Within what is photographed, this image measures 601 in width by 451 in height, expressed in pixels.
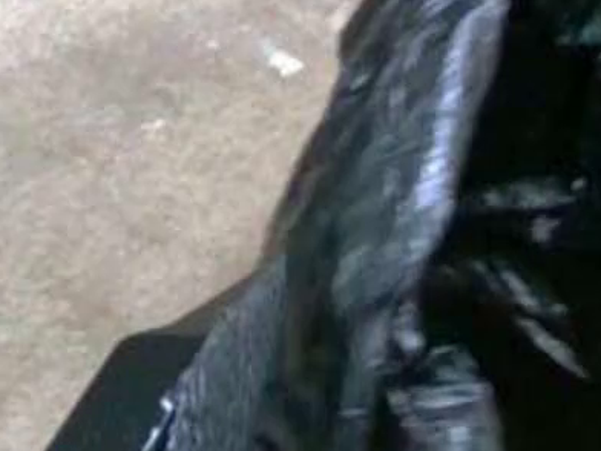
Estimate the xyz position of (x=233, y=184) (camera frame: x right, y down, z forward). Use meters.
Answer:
(-0.037, -0.017, 0.470)

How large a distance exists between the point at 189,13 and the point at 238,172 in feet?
0.278

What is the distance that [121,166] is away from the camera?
1.470 ft

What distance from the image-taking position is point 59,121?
44.4cm

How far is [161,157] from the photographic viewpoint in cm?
45.9

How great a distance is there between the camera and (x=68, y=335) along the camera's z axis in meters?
0.405

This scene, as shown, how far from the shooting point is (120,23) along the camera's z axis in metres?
0.480

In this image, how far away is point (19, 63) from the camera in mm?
446

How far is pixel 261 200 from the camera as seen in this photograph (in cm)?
47.4

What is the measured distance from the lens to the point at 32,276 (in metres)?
0.410

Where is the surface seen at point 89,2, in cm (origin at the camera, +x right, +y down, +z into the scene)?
(-11.6, -9.4, 47.7)

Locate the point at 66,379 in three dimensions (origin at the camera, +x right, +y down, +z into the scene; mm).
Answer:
(-111, 58, 397)

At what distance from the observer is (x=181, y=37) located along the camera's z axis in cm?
49.3
